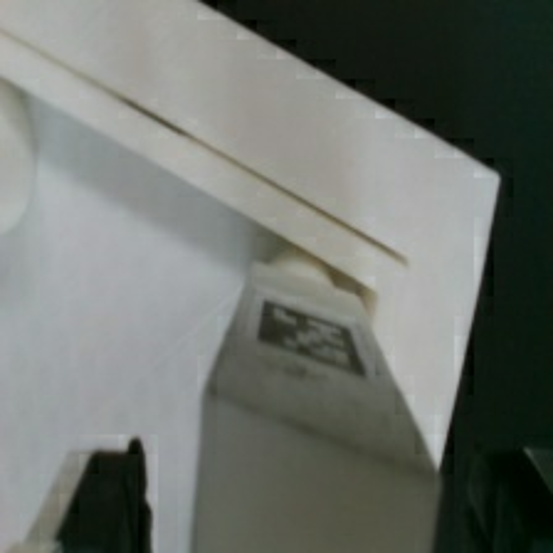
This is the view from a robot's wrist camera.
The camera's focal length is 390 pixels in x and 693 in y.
How far does the leg at pixel column 302, row 371 lie from the point of view of this shot in centimetres? Answer in a sentence.
Answer:
From the lens, the leg at pixel column 302, row 371 is about 6.5 cm away.
how far behind the surface at column 386, row 223, depth-wise, is the surface at column 245, row 220 in centimetres? Answer in a sentence.
Answer:
The depth of the surface at column 245, row 220 minus the depth of the surface at column 386, row 223 comes out to 2.7 cm.
Which object has the greater depth, the surface at column 314, row 361 or the surface at column 139, row 60? Answer in a sentence.
Answer:
Between the surface at column 314, row 361 and the surface at column 139, row 60, the object deeper in the scene is the surface at column 139, row 60.
I want to know how far the surface at column 67, row 225 is from the camera. Answer in centimetres. Answer in a sentence.
Answer:
The surface at column 67, row 225 sits 14.1 cm from the camera.
what is distance of the surface at column 139, row 77 to the camera
Answer in centimetres. Answer in a sentence.
Answer:
The camera is separated from the surface at column 139, row 77 by 11.0 cm.
